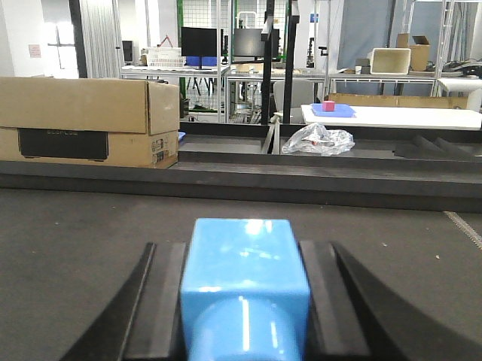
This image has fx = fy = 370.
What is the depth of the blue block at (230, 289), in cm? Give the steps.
Actual span ≈ 2.9 cm
Endpoints: (181, 289), (309, 289)
Span in pixels = 309 - 181 = 128 px
Depth = focal length × actual span / span in pixels = 370 × 2.9 / 128 = 8.4 cm
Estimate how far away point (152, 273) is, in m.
0.09
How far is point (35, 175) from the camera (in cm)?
94.3
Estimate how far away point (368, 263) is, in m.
0.67
